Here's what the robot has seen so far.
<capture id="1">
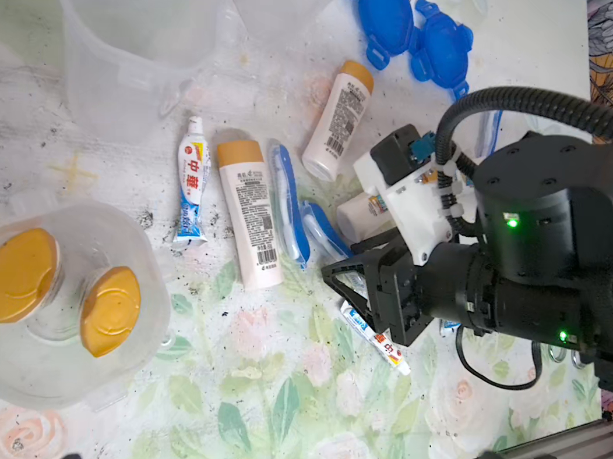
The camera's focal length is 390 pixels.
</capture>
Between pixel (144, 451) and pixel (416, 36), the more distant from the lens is pixel (416, 36).
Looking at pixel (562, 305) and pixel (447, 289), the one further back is pixel (447, 289).
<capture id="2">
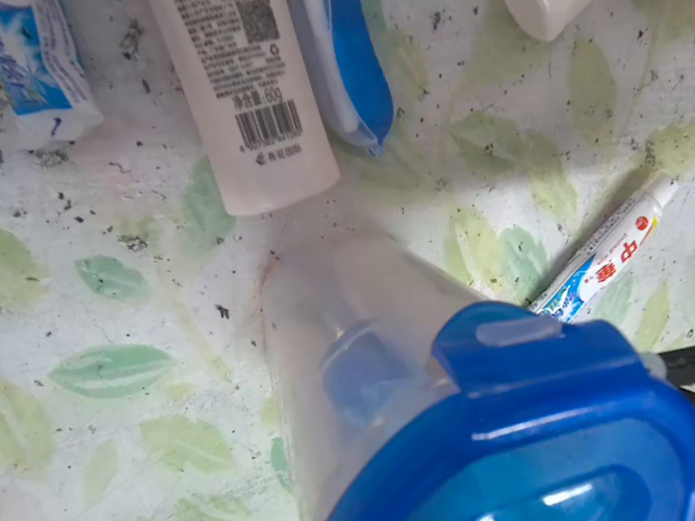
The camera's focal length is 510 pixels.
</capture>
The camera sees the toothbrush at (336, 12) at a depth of 177 millimeters.
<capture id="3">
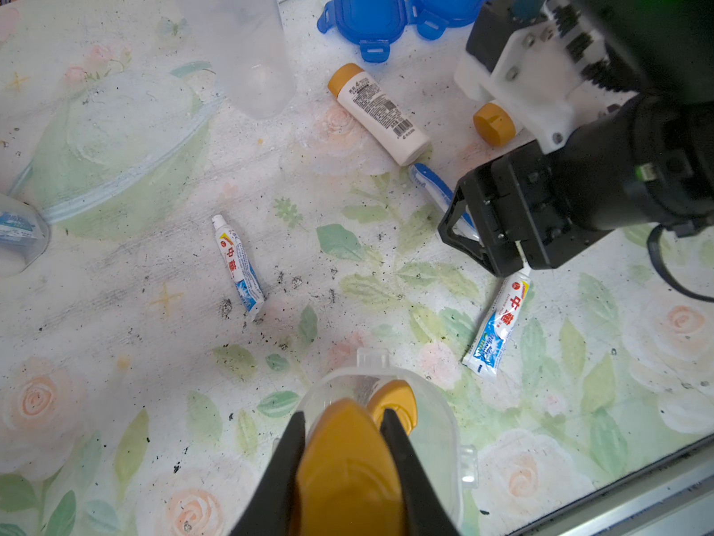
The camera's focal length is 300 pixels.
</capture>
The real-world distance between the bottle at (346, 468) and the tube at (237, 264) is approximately 233 millimeters.
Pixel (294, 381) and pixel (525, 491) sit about 205 millimeters from each other.
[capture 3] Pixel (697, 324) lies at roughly 279 millimeters from the camera.
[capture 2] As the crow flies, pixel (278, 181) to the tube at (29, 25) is 70 millimeters.
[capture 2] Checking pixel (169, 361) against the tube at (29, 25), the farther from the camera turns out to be pixel (169, 361).
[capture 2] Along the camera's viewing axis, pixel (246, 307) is 208 millimeters out.
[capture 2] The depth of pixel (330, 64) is 178 millimeters.
